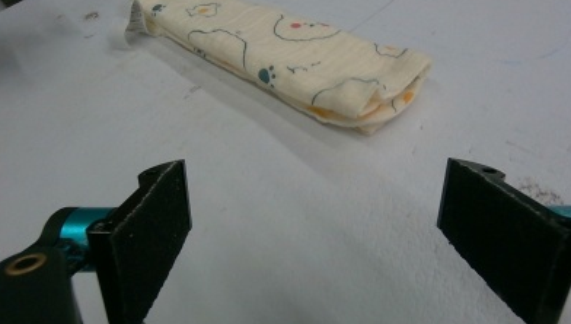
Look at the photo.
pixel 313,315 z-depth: 130 millimetres
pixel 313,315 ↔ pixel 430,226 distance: 66 millimetres
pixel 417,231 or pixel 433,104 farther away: pixel 433,104
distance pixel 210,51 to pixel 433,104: 159 millimetres
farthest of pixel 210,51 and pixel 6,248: pixel 210,51
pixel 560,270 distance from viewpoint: 64 millimetres
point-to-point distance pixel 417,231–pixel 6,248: 224 millimetres
